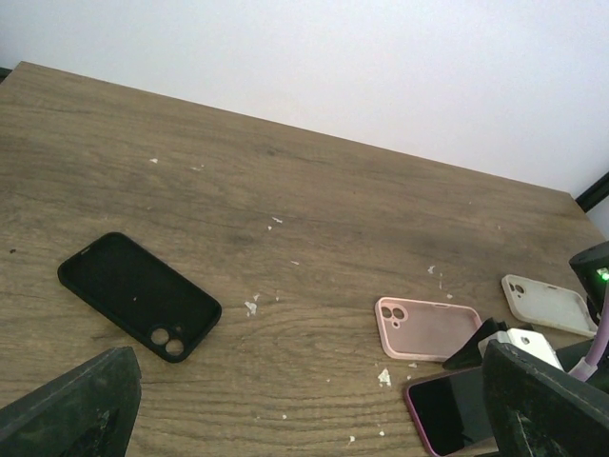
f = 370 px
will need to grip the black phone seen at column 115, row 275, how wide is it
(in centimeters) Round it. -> ~8 cm
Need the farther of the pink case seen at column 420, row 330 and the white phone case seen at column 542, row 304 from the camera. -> The white phone case
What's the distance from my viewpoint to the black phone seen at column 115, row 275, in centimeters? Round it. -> ~37 cm
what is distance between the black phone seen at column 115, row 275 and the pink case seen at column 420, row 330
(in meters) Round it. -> ~0.35 m
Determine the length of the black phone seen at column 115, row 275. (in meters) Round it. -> ~0.15 m
